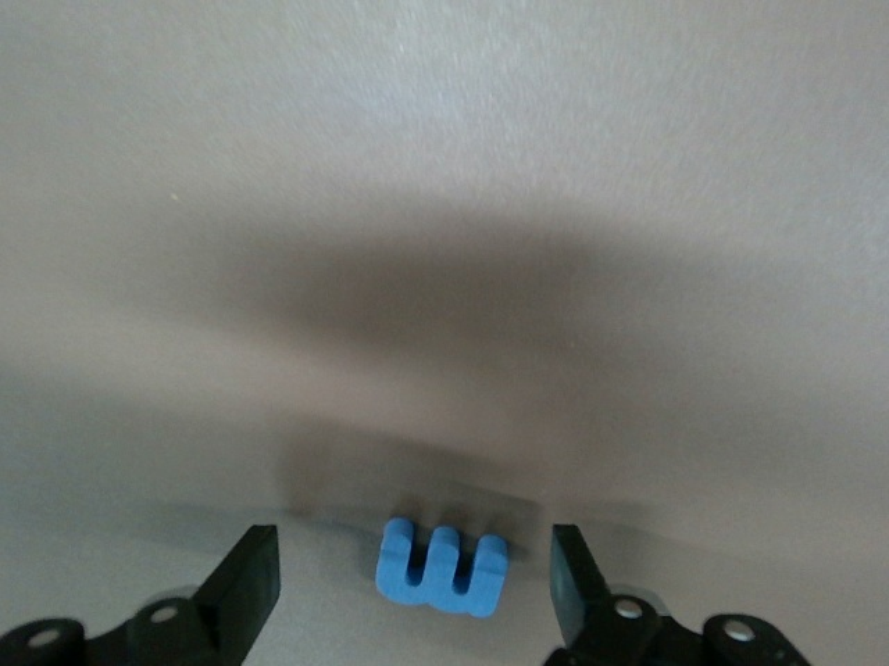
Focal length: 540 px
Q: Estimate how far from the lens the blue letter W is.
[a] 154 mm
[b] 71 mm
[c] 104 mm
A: a
